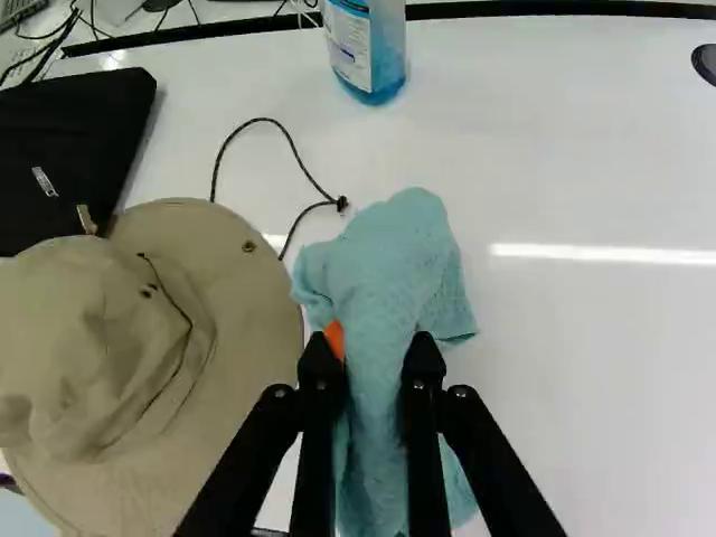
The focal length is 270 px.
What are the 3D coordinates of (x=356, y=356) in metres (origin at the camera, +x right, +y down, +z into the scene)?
(-0.004, 0.031, 0.105)

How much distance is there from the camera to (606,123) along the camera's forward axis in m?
0.29

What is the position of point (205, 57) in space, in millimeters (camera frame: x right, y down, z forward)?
(-240, -327, 388)

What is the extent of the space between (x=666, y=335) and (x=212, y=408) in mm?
394

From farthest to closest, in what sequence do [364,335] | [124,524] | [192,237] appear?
1. [192,237]
2. [124,524]
3. [364,335]

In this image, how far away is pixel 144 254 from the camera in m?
0.27

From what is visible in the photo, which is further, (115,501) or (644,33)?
(644,33)

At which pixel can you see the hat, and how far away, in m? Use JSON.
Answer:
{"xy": [251, 336], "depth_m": 0.247}

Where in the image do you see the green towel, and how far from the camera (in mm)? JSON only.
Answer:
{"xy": [391, 270], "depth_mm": 114}

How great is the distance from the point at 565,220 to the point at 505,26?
295 millimetres

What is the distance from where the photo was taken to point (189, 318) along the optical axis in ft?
0.77

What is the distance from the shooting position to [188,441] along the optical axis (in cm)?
21.2

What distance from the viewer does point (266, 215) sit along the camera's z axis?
300 millimetres

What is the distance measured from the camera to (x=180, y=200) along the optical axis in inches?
12.34

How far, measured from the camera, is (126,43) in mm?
421

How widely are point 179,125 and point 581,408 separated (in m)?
0.55

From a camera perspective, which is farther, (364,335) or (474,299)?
(474,299)

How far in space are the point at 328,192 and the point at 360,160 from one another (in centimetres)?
5.5

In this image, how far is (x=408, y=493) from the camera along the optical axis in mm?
88
